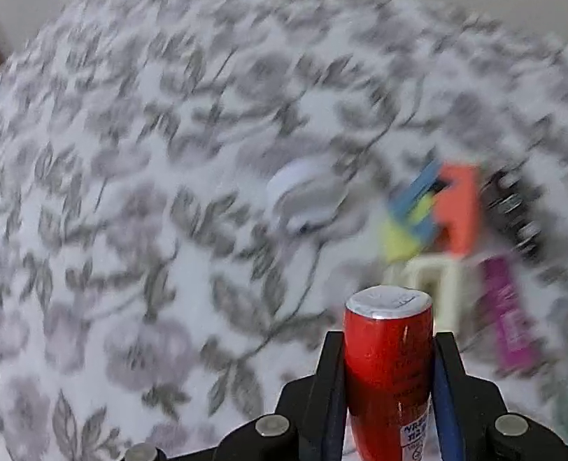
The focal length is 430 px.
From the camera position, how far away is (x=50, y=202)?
38.9 centimetres

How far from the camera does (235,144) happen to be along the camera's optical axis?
1.236 ft

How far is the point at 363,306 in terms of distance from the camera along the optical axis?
10.3cm

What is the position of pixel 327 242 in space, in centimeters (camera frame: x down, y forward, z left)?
(0.8, 31.1, -3.2)

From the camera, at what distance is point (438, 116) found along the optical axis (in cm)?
35.4

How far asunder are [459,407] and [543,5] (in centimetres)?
52.2

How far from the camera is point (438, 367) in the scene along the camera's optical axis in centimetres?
9.8

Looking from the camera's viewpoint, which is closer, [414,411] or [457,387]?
[457,387]

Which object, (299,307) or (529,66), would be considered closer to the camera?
(299,307)

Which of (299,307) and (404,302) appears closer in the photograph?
(404,302)

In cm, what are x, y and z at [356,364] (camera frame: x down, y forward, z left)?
(3.4, 10.3, -1.7)

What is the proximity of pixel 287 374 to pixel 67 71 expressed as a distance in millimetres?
499

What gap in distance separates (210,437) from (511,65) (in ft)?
1.424

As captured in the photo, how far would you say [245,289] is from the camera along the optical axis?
304 mm

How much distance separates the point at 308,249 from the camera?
31.1 cm

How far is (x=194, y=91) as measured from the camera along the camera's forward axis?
42.9cm

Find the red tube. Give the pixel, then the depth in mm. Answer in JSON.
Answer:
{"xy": [387, 385], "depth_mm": 101}
